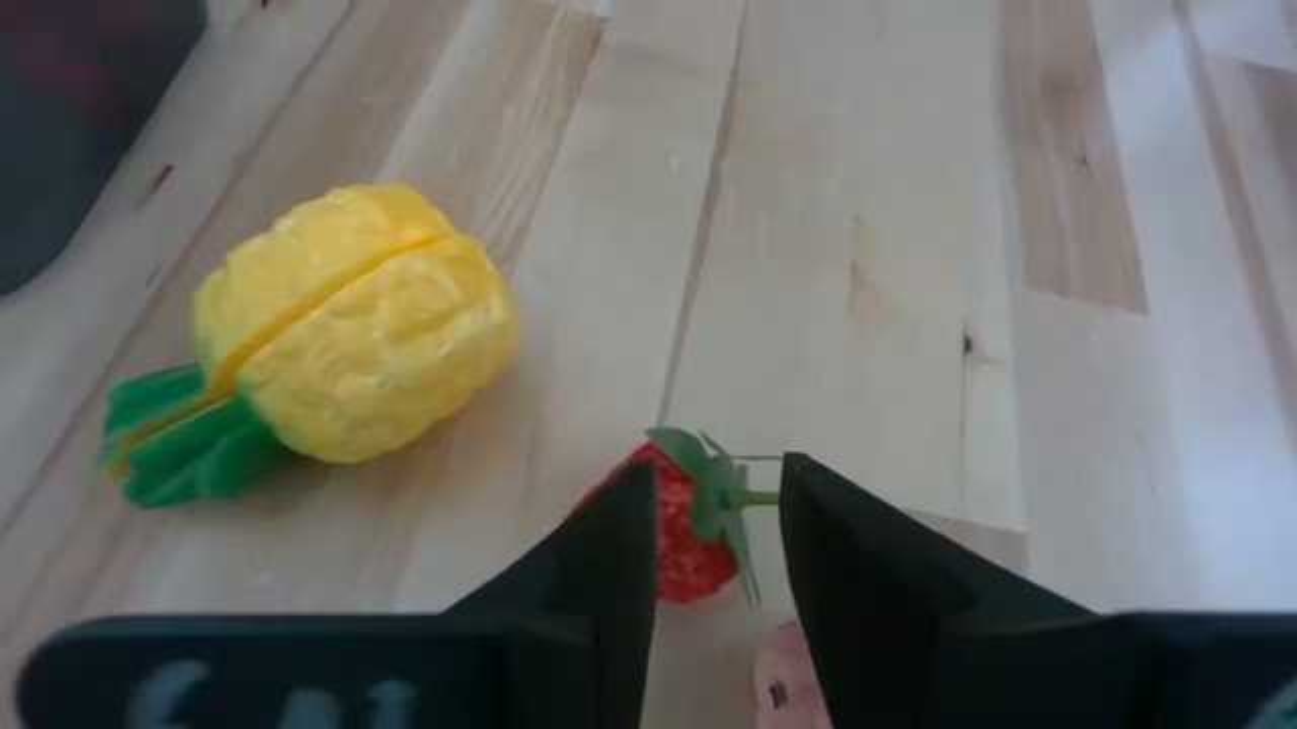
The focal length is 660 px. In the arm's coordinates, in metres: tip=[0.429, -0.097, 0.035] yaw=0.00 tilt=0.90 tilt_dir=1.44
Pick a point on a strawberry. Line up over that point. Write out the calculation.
Strawberry: at (704, 495)
Going straight down, the gripper lands at: (711, 491)
Offset right in the image ≈ -0.002 m
Offset up in the image ≈ -0.001 m
Image right, in the arm's axes = (cos(yaw), sin(yaw)) = (cos(0.00), sin(0.00)) = (1.000, 0.000)
Image up, in the arm's axes = (-sin(yaw), cos(yaw)) = (0.000, 1.000)
Move = offset right × image right + offset up × image up = -0.002 × (1.000, 0.000) + (-0.001) × (0.000, 1.000) = (-0.002, -0.001) m
Goal = tip + move = (0.429, -0.097) + (-0.002, -0.001) = (0.427, -0.098) m
Length of the move = √((-0.002)² + (-0.001)²) = 0.002 m
Lined up before the move (within 0.02 m)? 0.002 < 0.02, so yes
